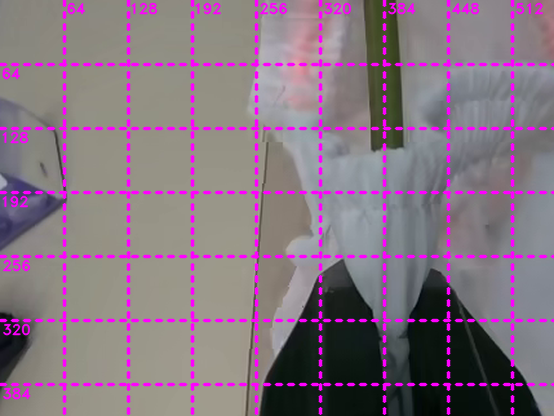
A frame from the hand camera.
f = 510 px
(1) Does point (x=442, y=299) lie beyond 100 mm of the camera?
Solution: No.
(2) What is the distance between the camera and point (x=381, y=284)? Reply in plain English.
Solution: Depth: 69 mm.
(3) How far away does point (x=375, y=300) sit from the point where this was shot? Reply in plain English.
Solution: Estimated at 69 mm.
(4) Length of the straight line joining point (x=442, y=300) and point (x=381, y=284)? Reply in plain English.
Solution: Around 9 mm, point to point.
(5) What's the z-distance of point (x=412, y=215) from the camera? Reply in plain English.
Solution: Close to 70 mm.
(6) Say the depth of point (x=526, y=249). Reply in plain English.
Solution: I'd say 225 mm.
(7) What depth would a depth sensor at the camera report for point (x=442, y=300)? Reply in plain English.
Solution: It's roughly 68 mm from the lens.
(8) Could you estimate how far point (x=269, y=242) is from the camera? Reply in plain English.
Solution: 312 mm, roughly.
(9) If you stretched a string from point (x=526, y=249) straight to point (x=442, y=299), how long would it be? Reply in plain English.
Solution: 182 mm
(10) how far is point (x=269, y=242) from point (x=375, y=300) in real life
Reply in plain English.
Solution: About 244 mm.
